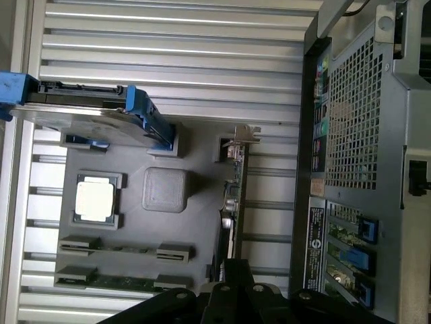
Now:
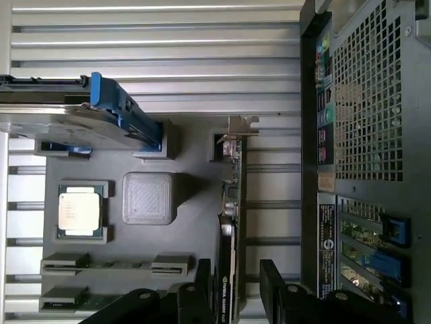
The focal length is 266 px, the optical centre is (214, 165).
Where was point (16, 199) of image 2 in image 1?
[37, 184]
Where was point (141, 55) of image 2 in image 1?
[158, 62]
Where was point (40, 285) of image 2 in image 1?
[53, 263]
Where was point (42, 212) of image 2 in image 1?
[60, 197]
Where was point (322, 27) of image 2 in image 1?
[323, 49]
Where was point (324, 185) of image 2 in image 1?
[315, 190]
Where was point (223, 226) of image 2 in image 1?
[223, 220]
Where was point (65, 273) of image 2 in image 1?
[79, 253]
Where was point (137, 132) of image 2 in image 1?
[154, 133]
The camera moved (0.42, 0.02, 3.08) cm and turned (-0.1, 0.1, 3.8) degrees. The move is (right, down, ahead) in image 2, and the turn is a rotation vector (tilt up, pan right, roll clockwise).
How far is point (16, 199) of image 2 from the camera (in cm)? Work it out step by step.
Match in image 1: (37, 184)
Lens distortion: small
Without the rotation = (37, 184) rotated by (0.1, -0.1, -3.8) degrees = (38, 195)
Parallax in x = 38 − 16 = 22 px
Pixels from centre = 38 − 214 = -176 px
Depth = (focal length × move right − pixels from centre × move ahead) / parallax = (266 × 0.42 − (-176) × 3.08) / 22 = (111.72 − (-542.08)) / 22 = 653.8 / 22 = 29.7 cm
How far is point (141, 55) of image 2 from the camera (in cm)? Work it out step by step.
Match in image 1: (158, 62)
Lens distortion: small
Without the rotation = (158, 62) rotated by (0.1, -0.1, -3.8) degrees = (151, 65)
Parallax in x = 151 − 141 = 10 px
Pixels from centre = 151 − 214 = -63 px
Depth = (focal length × move right − pixels from centre × move ahead) / parallax = (266 × 0.42 − (-63) × 3.08) / 10 = (111.72 − (-194.04)) / 10 = 305.76 / 10 = 30.6 cm
